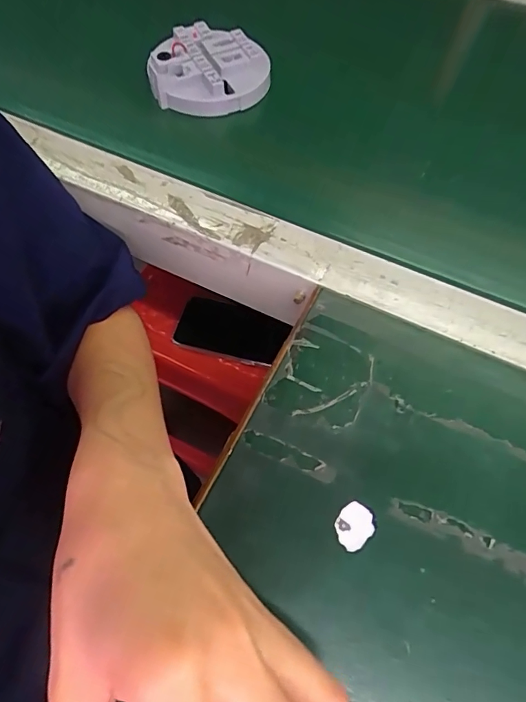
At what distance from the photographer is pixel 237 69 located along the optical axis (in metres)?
0.386

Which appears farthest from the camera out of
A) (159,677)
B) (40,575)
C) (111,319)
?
(111,319)

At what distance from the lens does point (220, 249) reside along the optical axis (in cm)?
30.5

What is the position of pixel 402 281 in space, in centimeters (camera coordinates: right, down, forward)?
(8.8, -4.4, 28.9)

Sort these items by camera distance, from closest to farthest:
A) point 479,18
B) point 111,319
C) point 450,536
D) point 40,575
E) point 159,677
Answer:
point 159,677
point 450,536
point 40,575
point 111,319
point 479,18

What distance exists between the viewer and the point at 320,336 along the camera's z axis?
0.880ft

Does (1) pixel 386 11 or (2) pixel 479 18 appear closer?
(1) pixel 386 11

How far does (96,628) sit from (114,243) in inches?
10.05

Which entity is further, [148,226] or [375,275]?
[148,226]

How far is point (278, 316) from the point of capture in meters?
0.334

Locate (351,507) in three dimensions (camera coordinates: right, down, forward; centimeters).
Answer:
(4.4, 7.7, 22.6)

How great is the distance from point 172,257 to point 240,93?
0.500 ft

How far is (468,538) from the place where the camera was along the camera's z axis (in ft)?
0.717

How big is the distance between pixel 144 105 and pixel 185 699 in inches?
36.48

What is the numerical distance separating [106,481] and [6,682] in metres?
0.152

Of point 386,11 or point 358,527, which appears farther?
point 386,11

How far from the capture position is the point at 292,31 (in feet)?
1.929

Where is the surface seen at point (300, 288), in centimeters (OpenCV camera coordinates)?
(2.4, -4.1, 29.9)

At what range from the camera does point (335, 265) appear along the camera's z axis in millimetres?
290

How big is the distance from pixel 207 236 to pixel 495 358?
19.3 centimetres

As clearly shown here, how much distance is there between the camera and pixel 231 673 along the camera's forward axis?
0.142 m

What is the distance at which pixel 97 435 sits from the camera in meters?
0.206
